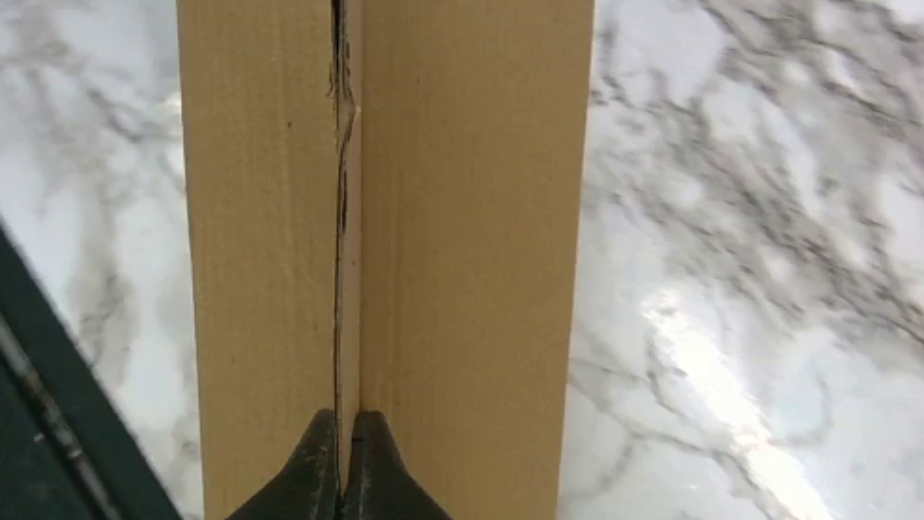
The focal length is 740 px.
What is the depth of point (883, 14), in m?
0.244
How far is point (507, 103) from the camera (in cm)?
16.1
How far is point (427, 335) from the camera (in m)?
0.159
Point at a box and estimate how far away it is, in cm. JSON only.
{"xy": [384, 28], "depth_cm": 13.8}
